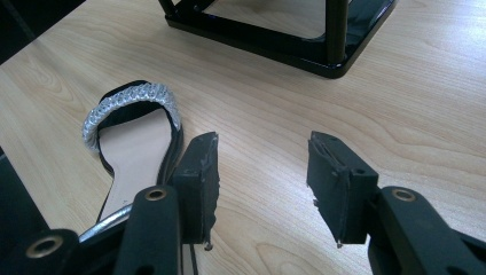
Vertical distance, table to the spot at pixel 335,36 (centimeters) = 4.1
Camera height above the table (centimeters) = 18.4
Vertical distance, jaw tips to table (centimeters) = 8.6
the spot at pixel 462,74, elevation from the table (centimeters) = 0.0
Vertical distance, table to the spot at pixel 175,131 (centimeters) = 1.5
